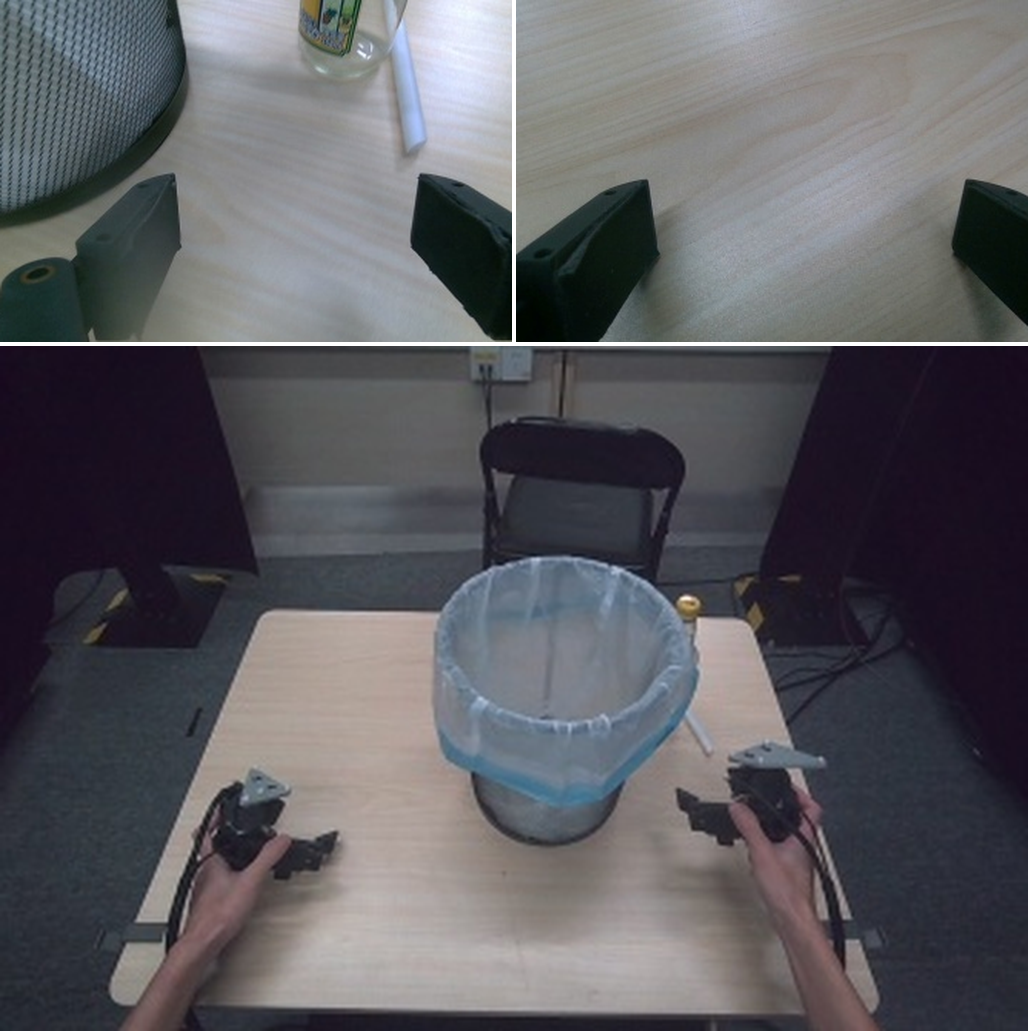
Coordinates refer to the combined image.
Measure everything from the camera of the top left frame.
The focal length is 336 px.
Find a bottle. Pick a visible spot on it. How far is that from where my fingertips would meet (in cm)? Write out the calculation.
Where the fingertips would meet: at (293, 191), depth: about 11.2 cm
Bottle: at (345, 34), depth: about 19.3 cm
Forward = object depth - fingertip depth = 19.3 - 11.2 = 8.1 cm
Right of the fingertips: about 3.6 cm
Down from the fingertips: about -8.6 cm
Straight-line distance = sqrt(forward^2 + right^2 + down^2) = sqrt(8.1^2 + 3.6^2 + (-8.6)^2) = 12.4 cm
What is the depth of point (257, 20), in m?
0.261
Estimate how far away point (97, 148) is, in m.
0.164
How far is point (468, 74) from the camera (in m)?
0.226
